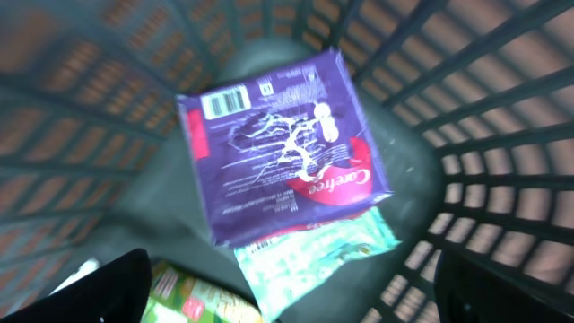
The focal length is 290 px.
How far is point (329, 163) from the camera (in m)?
0.211
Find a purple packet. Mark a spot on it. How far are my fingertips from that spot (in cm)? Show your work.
Where the fingertips would meet: pixel (285, 265), depth: about 9.5 cm
Purple packet: pixel (290, 171), depth: about 21.1 cm
Forward = object depth - fingertip depth = 21.1 - 9.5 = 11.6 cm
Right of the fingertips: about 0.2 cm
Down from the fingertips: about -2.7 cm
Distance = sqrt(forward^2 + right^2 + down^2) = sqrt(11.6^2 + 0.2^2 + (-2.7)^2) = 11.9 cm
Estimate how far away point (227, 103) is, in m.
0.211
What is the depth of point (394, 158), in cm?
28.0
